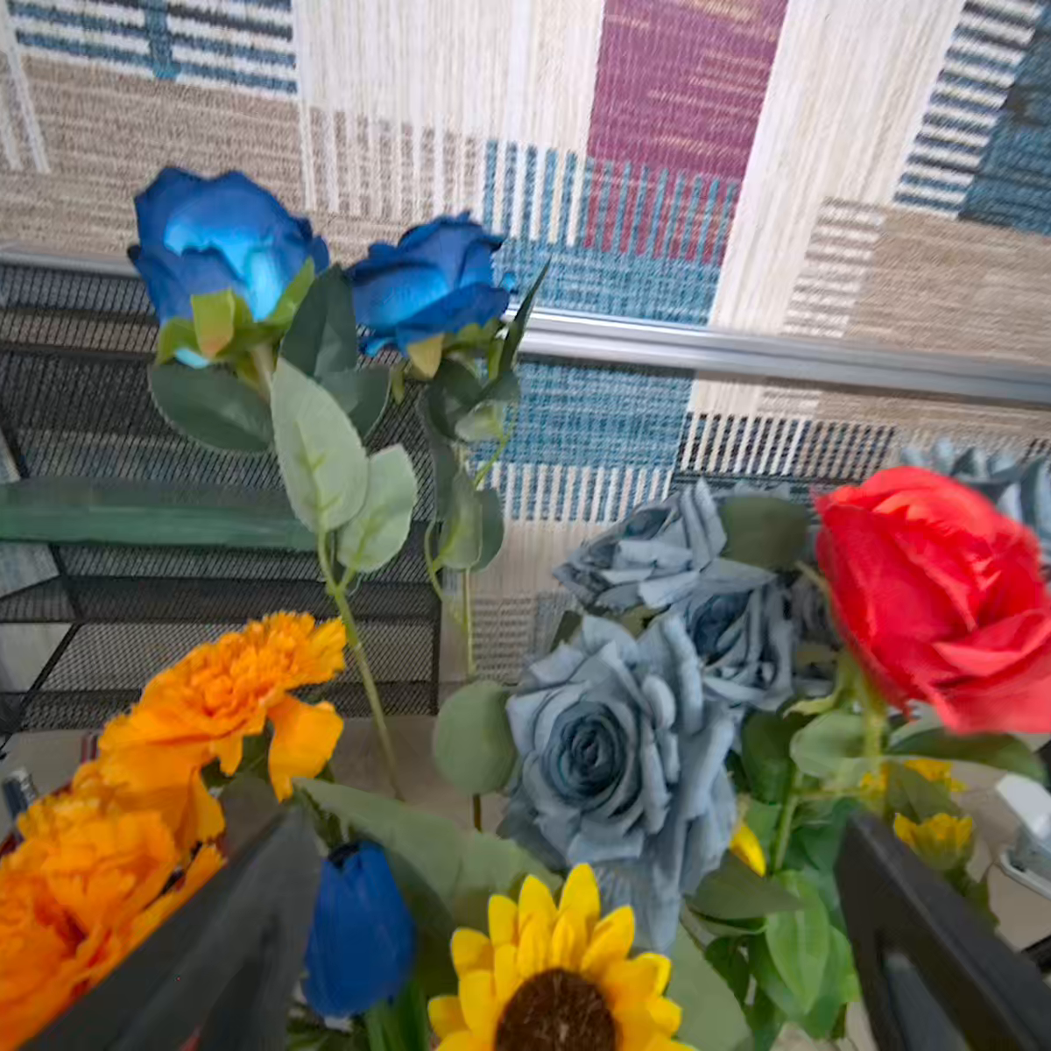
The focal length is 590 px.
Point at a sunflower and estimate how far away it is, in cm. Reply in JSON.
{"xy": [553, 978], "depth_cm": 17.0}
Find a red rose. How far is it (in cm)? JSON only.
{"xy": [946, 600], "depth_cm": 15.9}
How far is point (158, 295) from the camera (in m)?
0.185
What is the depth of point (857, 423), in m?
0.630
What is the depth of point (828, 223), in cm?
51.3
